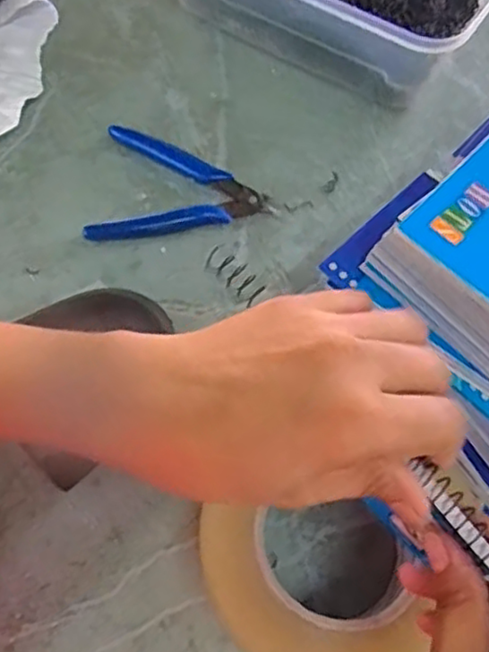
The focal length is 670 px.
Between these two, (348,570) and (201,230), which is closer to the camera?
(348,570)

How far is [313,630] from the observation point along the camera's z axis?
30.2 cm

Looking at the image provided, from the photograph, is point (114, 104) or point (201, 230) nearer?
point (201, 230)

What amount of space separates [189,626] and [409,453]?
18.9 cm

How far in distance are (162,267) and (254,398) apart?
9.27 inches

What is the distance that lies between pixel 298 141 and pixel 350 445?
0.316 meters

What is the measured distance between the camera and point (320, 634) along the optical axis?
0.988ft

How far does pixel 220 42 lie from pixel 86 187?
6.50 inches

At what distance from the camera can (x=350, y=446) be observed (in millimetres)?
205

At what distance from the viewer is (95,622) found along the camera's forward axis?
33.9 cm

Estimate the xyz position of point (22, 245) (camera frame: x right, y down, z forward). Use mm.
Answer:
(-143, -52, 430)

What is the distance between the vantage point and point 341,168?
46.4cm

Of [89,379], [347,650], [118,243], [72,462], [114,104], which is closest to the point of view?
[89,379]

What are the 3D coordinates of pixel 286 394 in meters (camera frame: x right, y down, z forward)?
(0.013, 0.021, 0.207)

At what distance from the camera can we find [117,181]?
0.457 metres

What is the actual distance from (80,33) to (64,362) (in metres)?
0.378

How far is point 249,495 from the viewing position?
0.214m

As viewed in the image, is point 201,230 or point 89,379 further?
point 201,230

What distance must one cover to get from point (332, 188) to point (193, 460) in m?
0.290

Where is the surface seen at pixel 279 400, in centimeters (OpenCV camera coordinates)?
(1.1, 2.3, 20.6)

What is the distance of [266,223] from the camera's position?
0.439 metres

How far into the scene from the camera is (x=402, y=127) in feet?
1.581

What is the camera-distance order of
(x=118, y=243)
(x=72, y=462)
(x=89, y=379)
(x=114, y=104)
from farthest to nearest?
(x=114, y=104)
(x=118, y=243)
(x=72, y=462)
(x=89, y=379)
